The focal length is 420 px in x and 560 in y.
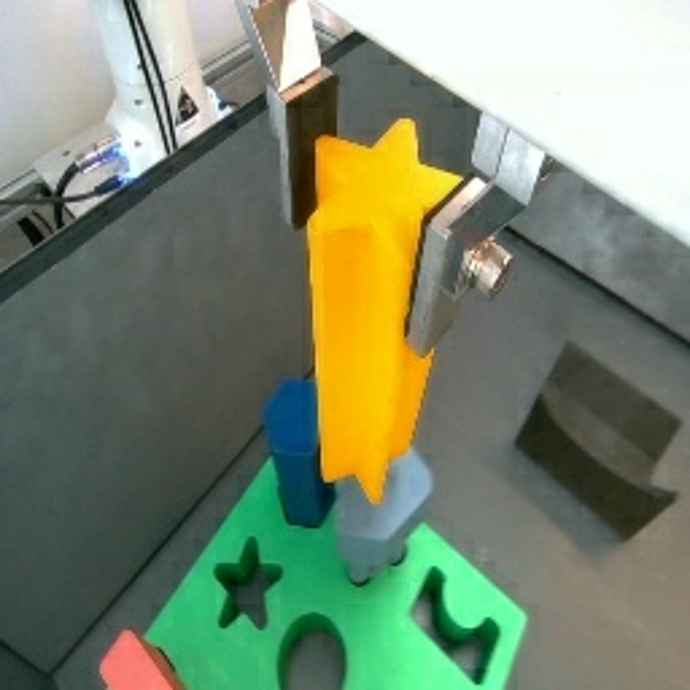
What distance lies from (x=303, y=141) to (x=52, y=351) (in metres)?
0.315

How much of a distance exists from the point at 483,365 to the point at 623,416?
14.6cm

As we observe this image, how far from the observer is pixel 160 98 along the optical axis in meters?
0.515

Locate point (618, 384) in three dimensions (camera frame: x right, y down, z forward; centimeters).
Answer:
(29.7, 2.8, 44.1)

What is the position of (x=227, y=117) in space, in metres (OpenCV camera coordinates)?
(-0.114, -0.181, 0.438)

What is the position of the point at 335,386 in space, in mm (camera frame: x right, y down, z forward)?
(-1, 13, 187)

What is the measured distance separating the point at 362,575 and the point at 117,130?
0.548 metres

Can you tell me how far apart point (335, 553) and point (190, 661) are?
125 mm

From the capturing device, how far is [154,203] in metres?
0.396

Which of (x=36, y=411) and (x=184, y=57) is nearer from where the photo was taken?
(x=36, y=411)

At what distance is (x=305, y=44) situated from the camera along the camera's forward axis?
13.1 cm

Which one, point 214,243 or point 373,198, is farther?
point 214,243

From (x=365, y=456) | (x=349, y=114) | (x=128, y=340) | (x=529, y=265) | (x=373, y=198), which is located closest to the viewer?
(x=373, y=198)

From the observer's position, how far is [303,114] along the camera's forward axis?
0.136 m

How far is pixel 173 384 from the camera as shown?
1.325ft

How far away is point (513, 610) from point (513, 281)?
0.334 m

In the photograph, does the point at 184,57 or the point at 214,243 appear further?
the point at 184,57

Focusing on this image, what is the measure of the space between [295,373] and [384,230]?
352mm

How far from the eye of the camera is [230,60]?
2.972ft

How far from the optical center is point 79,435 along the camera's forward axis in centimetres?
36.1

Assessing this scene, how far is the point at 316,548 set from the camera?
0.352 m

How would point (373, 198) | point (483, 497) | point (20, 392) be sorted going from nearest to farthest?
point (373, 198), point (20, 392), point (483, 497)

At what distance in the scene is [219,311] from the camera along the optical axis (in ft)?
1.404
